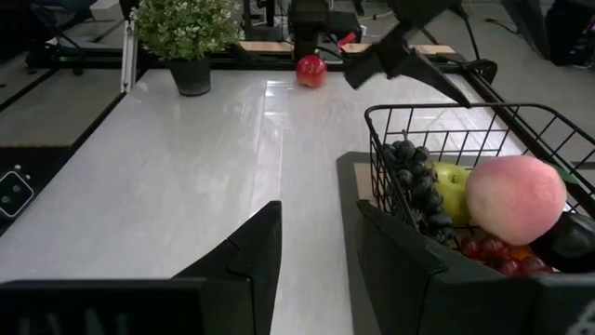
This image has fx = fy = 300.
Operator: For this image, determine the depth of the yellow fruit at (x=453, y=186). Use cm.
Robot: 32.4
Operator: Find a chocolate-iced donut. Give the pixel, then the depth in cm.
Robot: not visible
